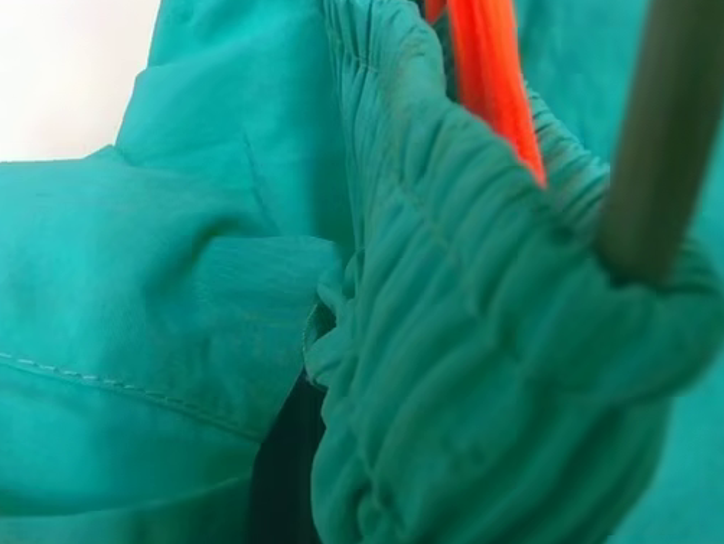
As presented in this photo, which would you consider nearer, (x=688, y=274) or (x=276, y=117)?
(x=688, y=274)

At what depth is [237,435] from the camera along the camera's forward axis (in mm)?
88

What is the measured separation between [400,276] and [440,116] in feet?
0.060

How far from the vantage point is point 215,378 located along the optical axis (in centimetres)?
9.2

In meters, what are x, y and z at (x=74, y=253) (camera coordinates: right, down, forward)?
(-0.050, -0.003, 0.096)

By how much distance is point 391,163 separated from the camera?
6.8 centimetres

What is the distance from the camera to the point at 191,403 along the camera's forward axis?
0.089 m

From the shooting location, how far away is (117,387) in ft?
0.288

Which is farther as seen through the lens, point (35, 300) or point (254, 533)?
point (35, 300)

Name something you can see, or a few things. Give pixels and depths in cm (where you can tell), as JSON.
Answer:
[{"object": "gathered waistband", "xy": [473, 411], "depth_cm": 5.8}, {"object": "orange strip", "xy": [486, 38]}]

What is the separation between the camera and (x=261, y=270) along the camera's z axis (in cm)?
10.6

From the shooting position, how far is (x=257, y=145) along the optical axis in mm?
127

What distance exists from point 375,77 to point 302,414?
51 millimetres

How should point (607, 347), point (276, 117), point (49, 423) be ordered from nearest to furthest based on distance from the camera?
1. point (607, 347)
2. point (49, 423)
3. point (276, 117)

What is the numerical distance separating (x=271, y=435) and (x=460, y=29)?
0.200 feet

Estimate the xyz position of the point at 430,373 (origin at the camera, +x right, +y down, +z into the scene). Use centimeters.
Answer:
(0.7, 1.1, 6.1)

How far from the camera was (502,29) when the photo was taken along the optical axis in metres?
0.081
